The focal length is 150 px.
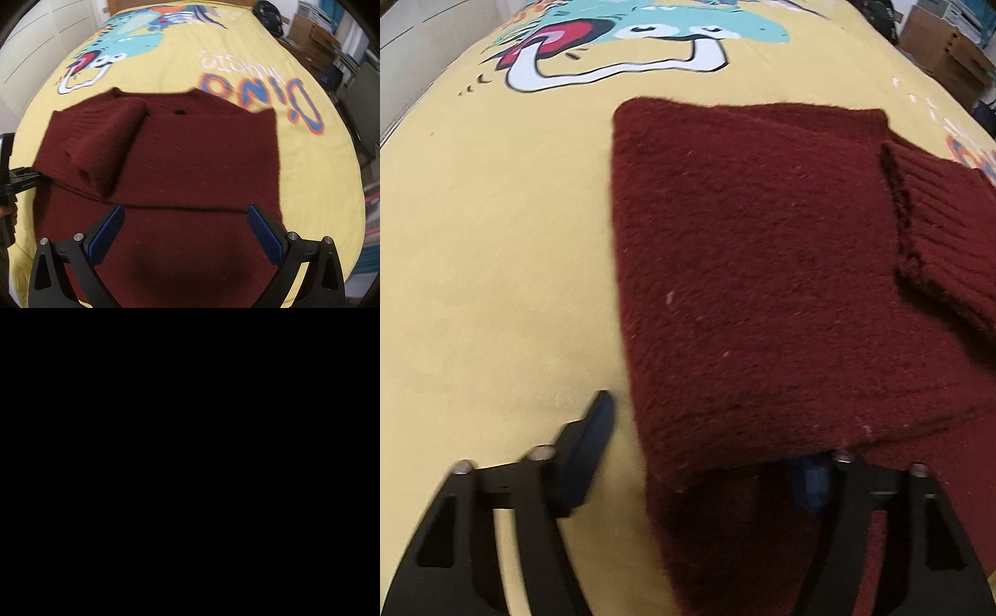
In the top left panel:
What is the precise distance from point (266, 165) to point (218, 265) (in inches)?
6.31

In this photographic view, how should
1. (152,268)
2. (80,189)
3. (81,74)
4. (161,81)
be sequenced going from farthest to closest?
(81,74), (161,81), (80,189), (152,268)

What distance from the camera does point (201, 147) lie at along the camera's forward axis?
0.704 feet

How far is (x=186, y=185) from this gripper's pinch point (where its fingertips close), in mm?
67

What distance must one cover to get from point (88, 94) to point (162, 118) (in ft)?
0.845

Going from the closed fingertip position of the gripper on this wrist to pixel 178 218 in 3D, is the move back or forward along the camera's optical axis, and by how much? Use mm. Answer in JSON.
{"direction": "forward", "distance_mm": 55}

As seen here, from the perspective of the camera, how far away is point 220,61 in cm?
34.4

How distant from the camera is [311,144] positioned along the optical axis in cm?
23.4

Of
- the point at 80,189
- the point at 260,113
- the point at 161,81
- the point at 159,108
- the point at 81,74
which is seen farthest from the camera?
the point at 81,74

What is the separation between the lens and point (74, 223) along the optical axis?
17.2cm

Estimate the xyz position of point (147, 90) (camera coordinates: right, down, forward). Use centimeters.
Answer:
(-8.5, -15.3, 28.1)

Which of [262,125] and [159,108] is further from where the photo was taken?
[159,108]

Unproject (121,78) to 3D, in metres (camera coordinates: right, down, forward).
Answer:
(-0.175, -0.219, 0.311)

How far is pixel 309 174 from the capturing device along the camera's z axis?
0.687ft

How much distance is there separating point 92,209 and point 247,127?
280 millimetres

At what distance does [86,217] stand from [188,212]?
161 mm

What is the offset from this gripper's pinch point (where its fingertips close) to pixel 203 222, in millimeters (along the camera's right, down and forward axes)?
(21, 45, 53)

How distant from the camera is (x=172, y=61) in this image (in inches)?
13.25

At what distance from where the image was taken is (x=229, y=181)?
0.197 meters

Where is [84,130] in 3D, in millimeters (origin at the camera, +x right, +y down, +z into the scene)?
(-185, -56, 211)

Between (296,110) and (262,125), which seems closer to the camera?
(262,125)

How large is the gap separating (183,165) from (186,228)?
0.289 feet

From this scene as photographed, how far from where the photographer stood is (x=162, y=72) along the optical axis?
12.34 inches

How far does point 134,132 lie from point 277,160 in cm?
23.3

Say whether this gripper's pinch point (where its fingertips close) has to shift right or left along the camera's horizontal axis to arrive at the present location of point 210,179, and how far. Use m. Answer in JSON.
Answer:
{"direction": "right", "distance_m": 0.031}

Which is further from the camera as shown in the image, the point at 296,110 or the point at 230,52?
the point at 230,52

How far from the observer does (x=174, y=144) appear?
217 millimetres
